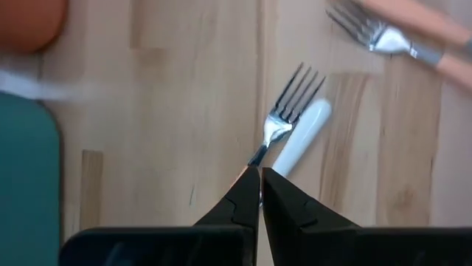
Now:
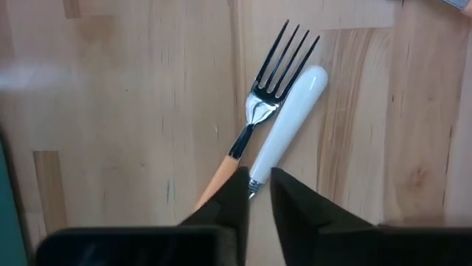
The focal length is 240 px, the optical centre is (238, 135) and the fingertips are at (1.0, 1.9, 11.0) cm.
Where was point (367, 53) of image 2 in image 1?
[363, 93]
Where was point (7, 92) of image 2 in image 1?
[71, 102]
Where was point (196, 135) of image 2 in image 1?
[221, 147]
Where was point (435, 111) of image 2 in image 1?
[418, 144]
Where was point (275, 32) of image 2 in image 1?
[292, 70]
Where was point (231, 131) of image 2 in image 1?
[250, 147]
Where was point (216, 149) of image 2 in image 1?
[237, 160]
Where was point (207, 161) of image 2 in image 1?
[228, 170]
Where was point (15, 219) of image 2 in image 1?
[56, 206]
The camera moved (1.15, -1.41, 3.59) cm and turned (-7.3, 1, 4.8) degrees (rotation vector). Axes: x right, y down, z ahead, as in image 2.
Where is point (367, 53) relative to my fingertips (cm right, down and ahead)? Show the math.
Match in image 1: (363, 93)
Lens distortion: small
Corrected for the turn = (363, 93) rotated by (7.3, -1, -4.8) degrees = (357, 51)
Parallax in x = 357 - 367 = -10 px
Pixels from centre = 357 - 238 = 119 px
Depth = (focal length · move right - pixels from centre · move ahead) / parallax = (240 · 1.15 - 119 · 3.59) / (-10) = (276 - 427.21) / (-10) = -151.21 / (-10) = 15.1 cm
Right of the camera ≈ 8.3 cm
Down from the camera ≈ -5.2 cm
From the fingertips = (right, down, depth) - fingertips = (8.3, -5.2, 15.1) - (1.0, 1.9, 11.0) = (7.3, -7.1, 4.1) cm
Between the fingers? no
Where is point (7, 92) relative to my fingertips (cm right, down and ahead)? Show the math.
Match in image 1: (71, 102)
Lens distortion: small
Corrected for the turn = (71, 102) rotated by (7.3, -1, -4.8) degrees = (57, 84)
Parallax in x = 57 - 7 = 50 px
Pixels from centre = 57 - 238 = -181 px
Depth = (focal length · move right - pixels from centre · move ahead) / parallax = (240 · 1.15 - (-181) · 3.59) / 50 = (276 - (-649.79)) / 50 = 925.79 / 50 = 18.5 cm
Right of the camera ≈ -18.0 cm
Down from the camera ≈ -3.3 cm
From the fingertips = (right, down, depth) - fingertips = (-18.0, -3.3, 18.5) - (1.0, 1.9, 11.0) = (-19.0, -5.2, 7.5) cm
Between the fingers? no
